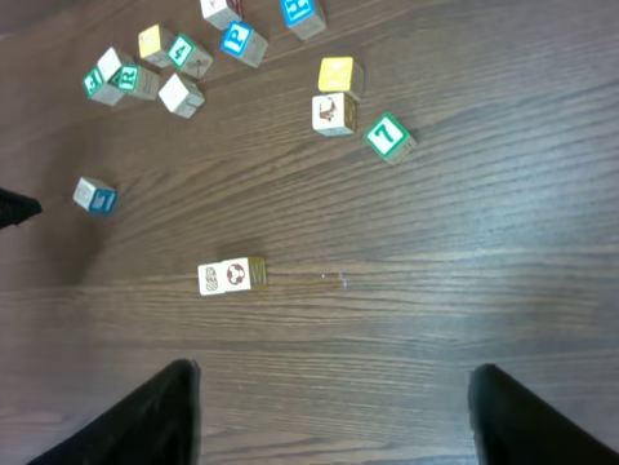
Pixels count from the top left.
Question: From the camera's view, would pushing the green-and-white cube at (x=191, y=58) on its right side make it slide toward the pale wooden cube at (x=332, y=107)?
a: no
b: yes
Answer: a

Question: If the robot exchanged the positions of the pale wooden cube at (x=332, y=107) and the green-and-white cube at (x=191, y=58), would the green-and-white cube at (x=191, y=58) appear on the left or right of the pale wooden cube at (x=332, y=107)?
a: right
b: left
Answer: a

